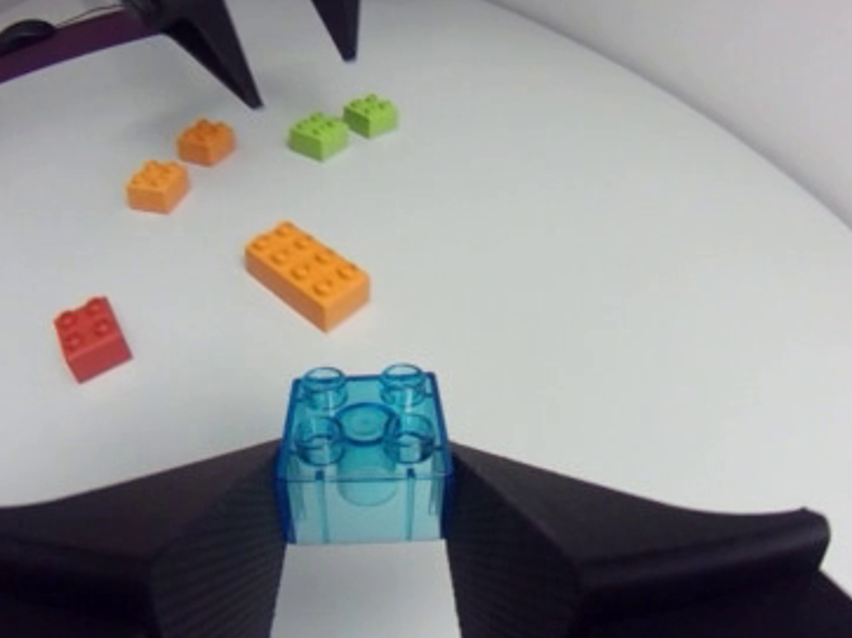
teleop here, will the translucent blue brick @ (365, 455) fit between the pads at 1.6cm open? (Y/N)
N
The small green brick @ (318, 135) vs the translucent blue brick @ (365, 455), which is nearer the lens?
the translucent blue brick
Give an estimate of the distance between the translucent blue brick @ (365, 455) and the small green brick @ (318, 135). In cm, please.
31.3cm
